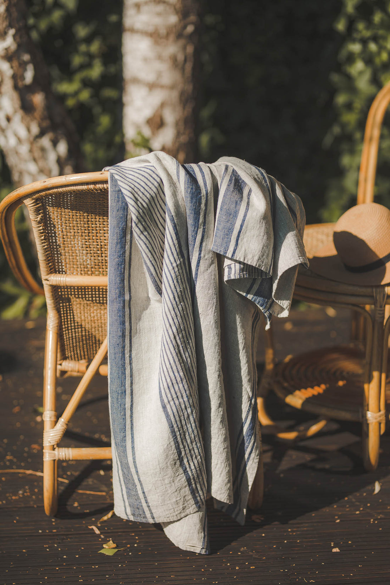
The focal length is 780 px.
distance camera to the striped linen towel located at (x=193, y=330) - 1579 mm
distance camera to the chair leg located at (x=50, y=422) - 1747 mm
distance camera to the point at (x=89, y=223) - 1665 mm
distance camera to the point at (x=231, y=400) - 1668 mm
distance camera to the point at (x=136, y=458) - 1598 mm
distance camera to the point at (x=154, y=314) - 1603 mm
